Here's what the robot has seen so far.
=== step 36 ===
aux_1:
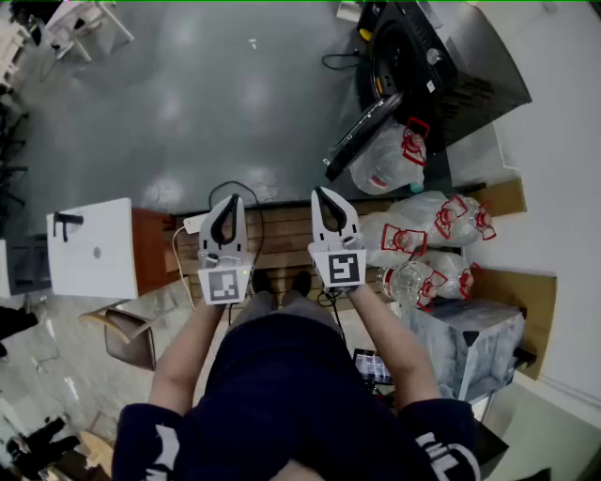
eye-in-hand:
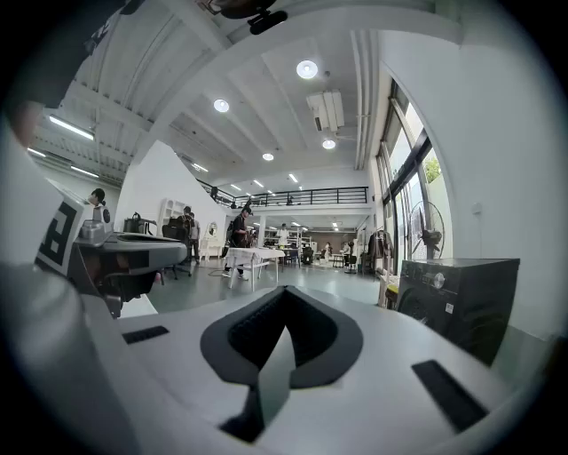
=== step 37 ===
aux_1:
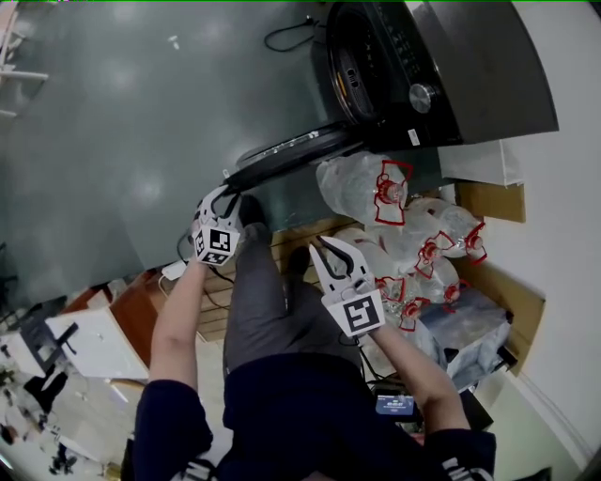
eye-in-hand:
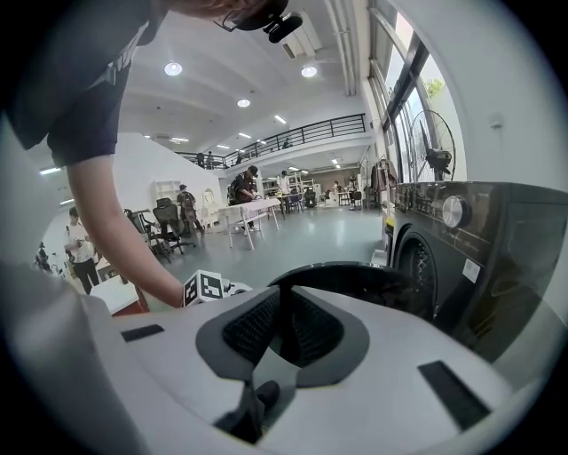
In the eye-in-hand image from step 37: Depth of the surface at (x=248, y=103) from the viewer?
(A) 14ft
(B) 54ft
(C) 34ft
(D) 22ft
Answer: A
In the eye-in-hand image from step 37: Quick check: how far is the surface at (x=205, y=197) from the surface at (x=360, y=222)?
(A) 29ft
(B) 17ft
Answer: B
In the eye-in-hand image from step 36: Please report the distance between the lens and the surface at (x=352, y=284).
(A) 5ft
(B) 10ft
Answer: B
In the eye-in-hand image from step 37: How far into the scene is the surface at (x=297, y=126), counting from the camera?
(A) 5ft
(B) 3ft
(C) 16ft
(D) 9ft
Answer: C
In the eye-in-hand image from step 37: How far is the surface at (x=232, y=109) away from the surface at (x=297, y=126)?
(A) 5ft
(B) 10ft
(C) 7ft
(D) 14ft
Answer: B
